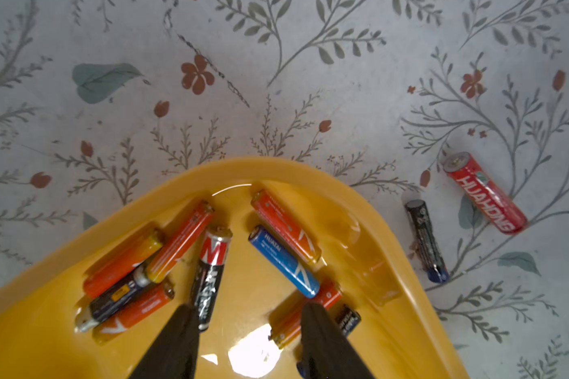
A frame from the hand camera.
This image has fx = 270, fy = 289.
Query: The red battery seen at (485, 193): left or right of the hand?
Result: Right for the red battery seen at (485, 193).
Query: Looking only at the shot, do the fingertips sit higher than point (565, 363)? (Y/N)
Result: Y.
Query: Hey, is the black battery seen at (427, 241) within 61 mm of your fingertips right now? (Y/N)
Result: N
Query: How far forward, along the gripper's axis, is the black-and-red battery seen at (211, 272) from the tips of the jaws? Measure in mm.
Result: Roughly 36 mm.
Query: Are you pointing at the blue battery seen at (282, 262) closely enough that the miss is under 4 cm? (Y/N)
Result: Y
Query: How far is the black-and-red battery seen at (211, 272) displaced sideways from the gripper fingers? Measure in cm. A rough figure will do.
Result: My estimate is 2 cm to the left.
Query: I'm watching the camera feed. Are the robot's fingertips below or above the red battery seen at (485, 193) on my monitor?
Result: In the image, the robot's fingertips are below the red battery seen at (485, 193).
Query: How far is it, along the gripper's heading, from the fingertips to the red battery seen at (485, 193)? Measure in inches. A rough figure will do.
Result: Looks like 2 in.
